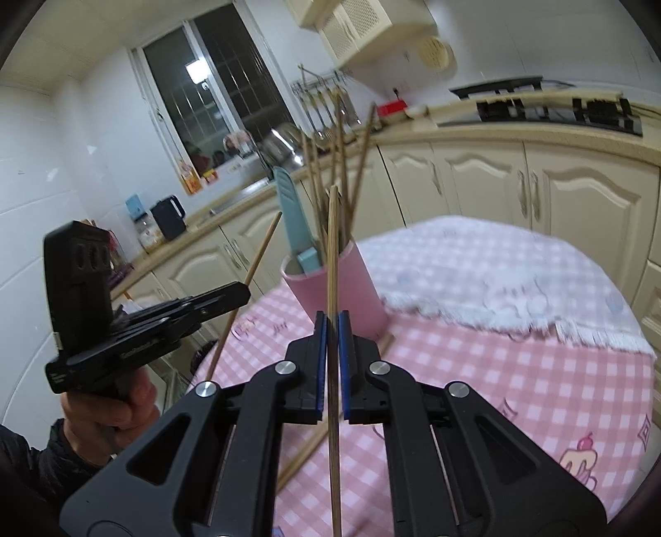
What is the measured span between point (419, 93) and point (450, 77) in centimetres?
33.2

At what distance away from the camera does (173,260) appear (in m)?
1.042

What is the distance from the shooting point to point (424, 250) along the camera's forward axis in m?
0.368

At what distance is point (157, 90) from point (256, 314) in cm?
184.5

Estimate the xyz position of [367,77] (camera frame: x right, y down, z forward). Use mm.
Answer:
(261, -1322, 1569)

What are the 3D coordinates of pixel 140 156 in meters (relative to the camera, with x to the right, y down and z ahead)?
(-1.270, -0.643, 1.234)

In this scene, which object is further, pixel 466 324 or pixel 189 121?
pixel 189 121

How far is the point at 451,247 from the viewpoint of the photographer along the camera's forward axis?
0.341 meters

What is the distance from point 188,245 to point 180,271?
0.140 m

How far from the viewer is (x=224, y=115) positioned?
1452 mm

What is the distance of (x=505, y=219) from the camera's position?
69.0 cm

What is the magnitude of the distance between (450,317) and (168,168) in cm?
175.3

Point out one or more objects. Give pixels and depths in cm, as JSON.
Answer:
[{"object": "white fringed cloth", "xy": [495, 289], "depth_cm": 24.1}]

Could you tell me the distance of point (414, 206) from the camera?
1.204 meters

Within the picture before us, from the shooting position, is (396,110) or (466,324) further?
(396,110)

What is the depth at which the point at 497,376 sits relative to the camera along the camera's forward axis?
0.166 m

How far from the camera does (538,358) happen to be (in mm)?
155

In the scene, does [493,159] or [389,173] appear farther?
[389,173]
